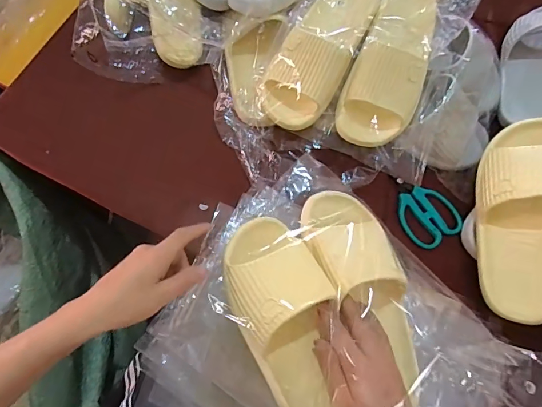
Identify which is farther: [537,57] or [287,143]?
[537,57]

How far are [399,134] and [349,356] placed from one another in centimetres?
31.9

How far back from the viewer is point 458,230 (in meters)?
0.591

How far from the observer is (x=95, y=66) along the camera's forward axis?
573 mm

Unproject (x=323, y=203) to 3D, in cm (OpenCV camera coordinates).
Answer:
(6.3, -0.1, 48.0)

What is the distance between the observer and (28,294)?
1.890 feet

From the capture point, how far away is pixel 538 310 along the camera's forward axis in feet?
1.667

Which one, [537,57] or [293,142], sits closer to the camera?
[293,142]

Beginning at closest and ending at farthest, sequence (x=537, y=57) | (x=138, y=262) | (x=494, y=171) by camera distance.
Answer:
1. (x=138, y=262)
2. (x=494, y=171)
3. (x=537, y=57)

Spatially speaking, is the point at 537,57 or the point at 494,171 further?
the point at 537,57

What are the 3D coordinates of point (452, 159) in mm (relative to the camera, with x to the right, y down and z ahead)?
(267, -68, 603)

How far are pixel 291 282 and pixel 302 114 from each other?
249 millimetres

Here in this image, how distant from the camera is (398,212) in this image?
593mm

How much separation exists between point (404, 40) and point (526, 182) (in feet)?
0.816

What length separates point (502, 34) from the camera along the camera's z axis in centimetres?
74.2

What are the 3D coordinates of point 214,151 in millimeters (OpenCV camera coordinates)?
(-89, -82, 580)

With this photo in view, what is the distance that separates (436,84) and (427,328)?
32.4 cm

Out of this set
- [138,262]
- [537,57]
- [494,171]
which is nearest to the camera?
[138,262]

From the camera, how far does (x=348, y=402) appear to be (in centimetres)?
38.0

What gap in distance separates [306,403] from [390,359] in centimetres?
9.9

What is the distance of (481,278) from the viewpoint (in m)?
0.551

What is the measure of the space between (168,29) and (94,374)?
2.051ft

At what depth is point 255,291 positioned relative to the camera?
0.398 m
